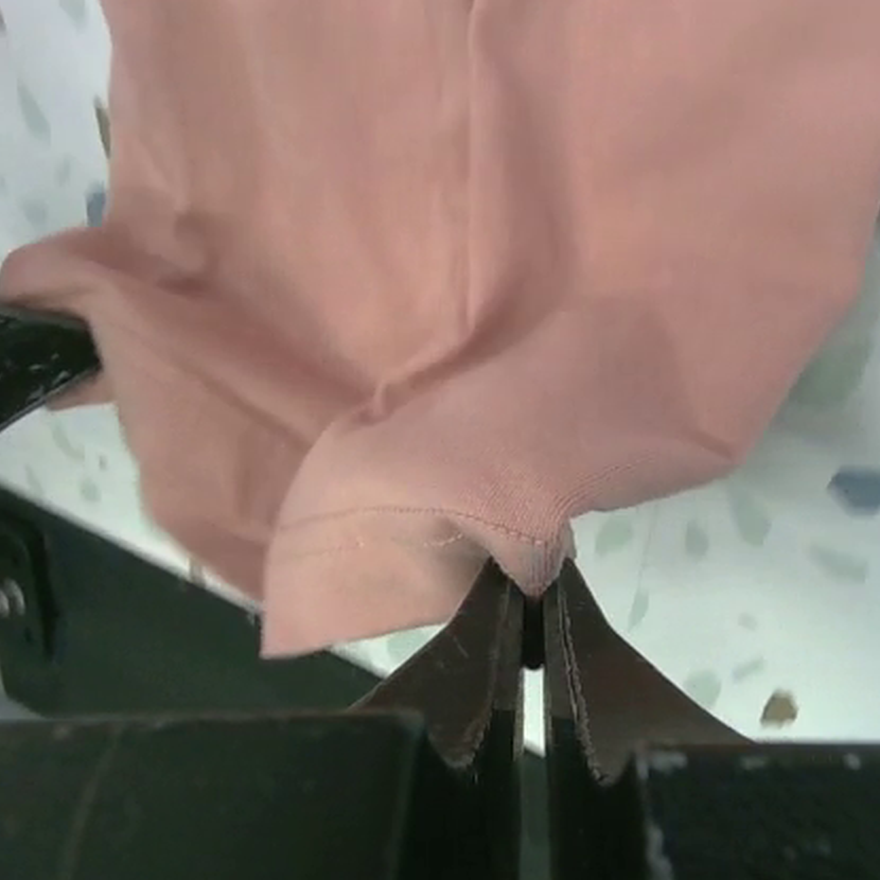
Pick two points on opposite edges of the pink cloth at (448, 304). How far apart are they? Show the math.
Actual size ≈ 19.4 cm
Opposite edges: (47, 304), (847, 304)
Size in pixels = 847 - 47 = 800 px
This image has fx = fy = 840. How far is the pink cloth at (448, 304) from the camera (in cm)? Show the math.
Depth = focal length × actual size / size in pixels = 840 × 19.4 / 800 = 20.4 cm
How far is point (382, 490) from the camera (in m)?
0.16
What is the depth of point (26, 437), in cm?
34.4
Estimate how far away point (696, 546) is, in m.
0.22
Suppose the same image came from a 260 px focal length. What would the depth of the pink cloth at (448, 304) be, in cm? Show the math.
Depth = focal length × actual size / size in pixels = 260 × 19.4 / 800 = 6.3 cm
